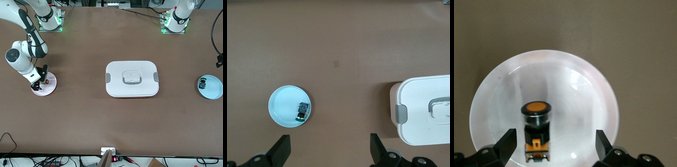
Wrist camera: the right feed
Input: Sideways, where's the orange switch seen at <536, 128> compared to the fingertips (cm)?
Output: 2.3 cm left
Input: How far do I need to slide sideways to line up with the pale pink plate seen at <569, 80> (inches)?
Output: 0.6 in right
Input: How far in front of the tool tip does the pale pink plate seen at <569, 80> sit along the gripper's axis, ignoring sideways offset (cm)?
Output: 1.9 cm
